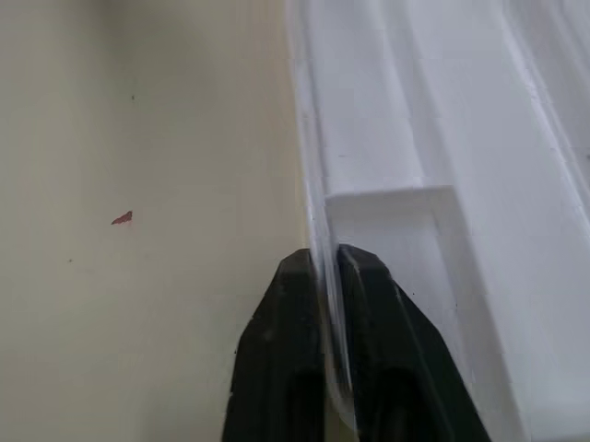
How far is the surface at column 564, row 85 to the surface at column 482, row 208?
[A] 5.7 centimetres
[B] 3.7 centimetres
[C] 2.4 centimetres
[A] 5.7 centimetres
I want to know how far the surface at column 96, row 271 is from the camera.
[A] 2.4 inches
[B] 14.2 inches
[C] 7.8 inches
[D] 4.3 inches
[D] 4.3 inches
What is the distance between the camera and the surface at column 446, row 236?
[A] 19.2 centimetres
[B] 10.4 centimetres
[B] 10.4 centimetres
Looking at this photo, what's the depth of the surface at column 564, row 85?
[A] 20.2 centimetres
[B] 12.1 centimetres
[B] 12.1 centimetres
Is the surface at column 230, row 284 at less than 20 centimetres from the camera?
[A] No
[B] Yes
[B] Yes
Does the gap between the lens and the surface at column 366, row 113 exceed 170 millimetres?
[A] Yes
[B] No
[B] No
